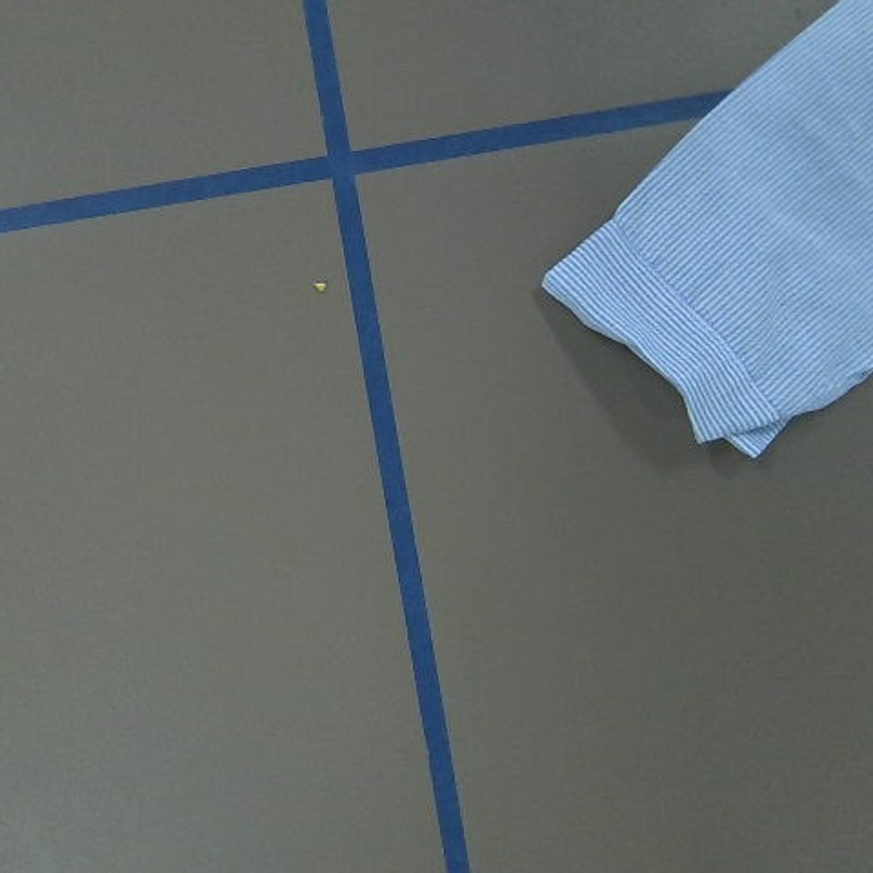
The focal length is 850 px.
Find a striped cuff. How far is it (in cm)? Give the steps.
Location: (604, 282)
Edges: (575, 250), (760, 450)
Span in the image = √((760 - 575)² + (450 - 250)²) = 272 px
Physical span ≈ 11.5 cm
Distance = focal length · physical span / span in the image = 850 · 11.5 / 272 = 35.9 cm
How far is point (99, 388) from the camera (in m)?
0.362
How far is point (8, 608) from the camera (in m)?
0.363
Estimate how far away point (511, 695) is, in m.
0.364
